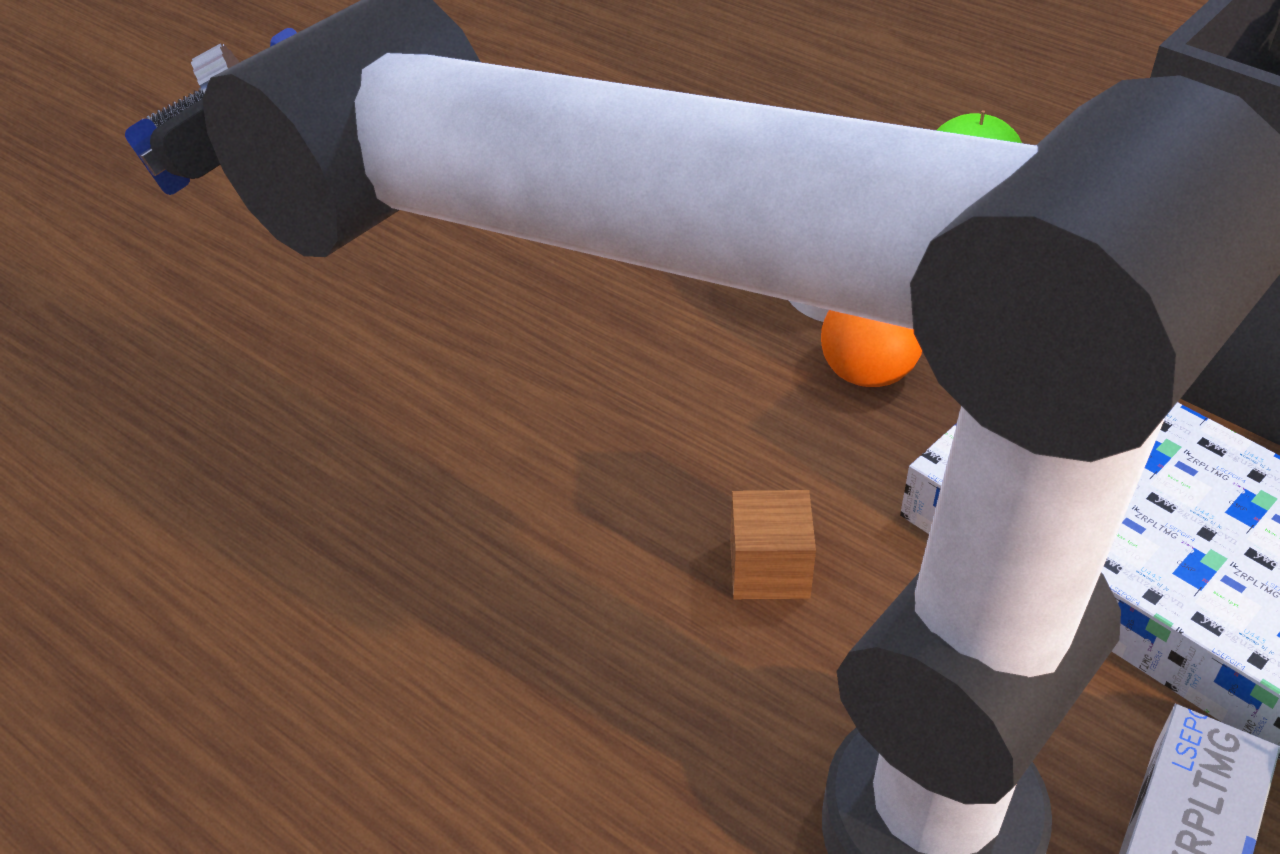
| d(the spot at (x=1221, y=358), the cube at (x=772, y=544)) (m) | 0.312 |
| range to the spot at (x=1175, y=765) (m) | 0.611 |
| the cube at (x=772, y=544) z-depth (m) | 0.702 |
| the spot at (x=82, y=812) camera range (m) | 0.650 |
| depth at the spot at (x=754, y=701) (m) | 0.685 |
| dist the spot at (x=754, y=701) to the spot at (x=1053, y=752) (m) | 0.151 |
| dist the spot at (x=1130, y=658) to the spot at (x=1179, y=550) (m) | 0.062 |
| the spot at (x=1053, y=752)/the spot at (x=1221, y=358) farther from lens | spot at (x=1221, y=358) |
